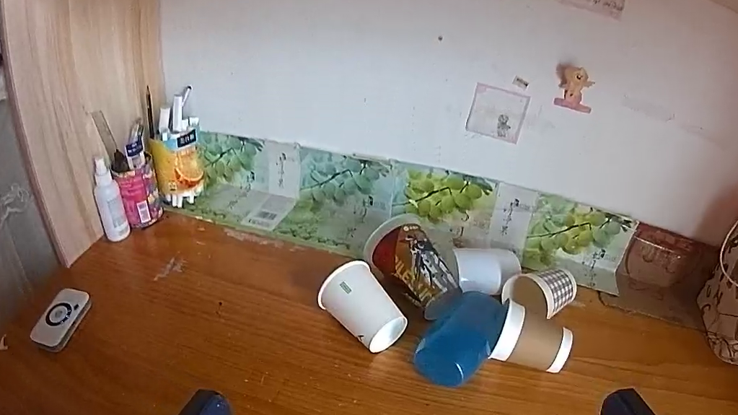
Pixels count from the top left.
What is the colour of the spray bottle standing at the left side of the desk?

The spray bottle is white.

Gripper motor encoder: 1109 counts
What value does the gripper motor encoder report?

The gripper motor encoder reports 1109 counts.

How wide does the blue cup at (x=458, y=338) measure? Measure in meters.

0.072 metres

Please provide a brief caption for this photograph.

Assorted cups lying on a wooden desk

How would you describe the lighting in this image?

Soft, uneven indoor light

